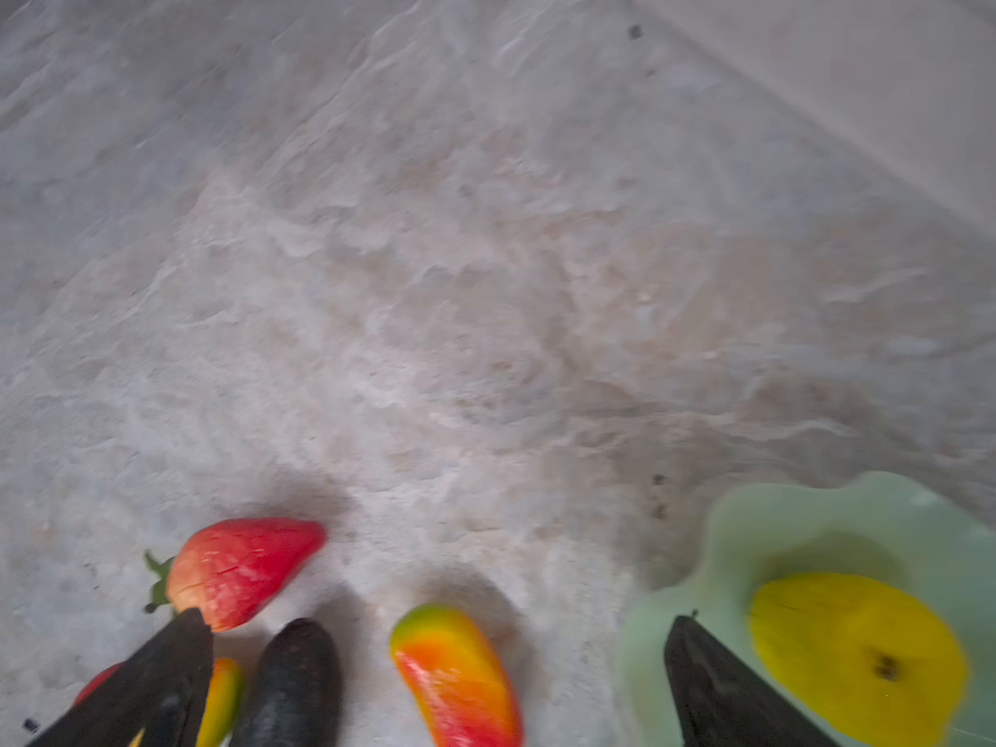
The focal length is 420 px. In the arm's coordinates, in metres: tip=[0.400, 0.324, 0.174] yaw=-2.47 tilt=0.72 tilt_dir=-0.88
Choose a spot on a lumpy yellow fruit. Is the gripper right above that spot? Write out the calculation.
Lumpy yellow fruit: at (851, 642)
Spot straight below the gripper: (454, 556)
Offset right in the picture ~ 0.169 m
Offset up in the picture ~ -0.027 m
Picture right, in the arm's axes = (cos(yaw), sin(yaw)) = (cos(-2.47), sin(-2.47)) = (-0.783, -0.622)
Picture up, in the arm's axes = (-sin(yaw), cos(yaw)) = (0.622, -0.783)
Move = offset right * picture right + offset up * picture up = 0.169 * (-0.783, -0.622) + (-0.027) * (0.622, -0.783) = (-0.149, -0.084) m
Target = tip + move = (0.400, 0.324) + (-0.149, -0.084) = (0.251, 0.240) m
Distance to move = sqrt((-0.149)**2 + (-0.084)**2) = 0.171 m
Lined up (within 0.02 m)? 0.171 >= 0.02, so no
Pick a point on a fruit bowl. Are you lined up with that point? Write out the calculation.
Fruit bowl: at (880, 527)
Spot straight below the gripper: (454, 556)
Offset right in the picture ~ 0.207 m
Offset up in the picture ~ 0.016 m
Picture right, in the arm's axes = (cos(yaw), sin(yaw)) = (cos(-2.47), sin(-2.47)) = (-0.783, -0.622)
Picture up, in the arm's axes = (-sin(yaw), cos(yaw)) = (0.622, -0.783)
Move = offset right * picture right + offset up * picture up = 0.207 * (-0.783, -0.622) + 0.016 * (0.622, -0.783) = (-0.152, -0.141) m
Target = tip + move = (0.400, 0.324) + (-0.152, -0.141) = (0.248, 0.183) m
Distance to move = sqrt((-0.152)**2 + (-0.141)**2) = 0.207 m
Lined up (within 0.02 m)? 0.207 >= 0.02, so no
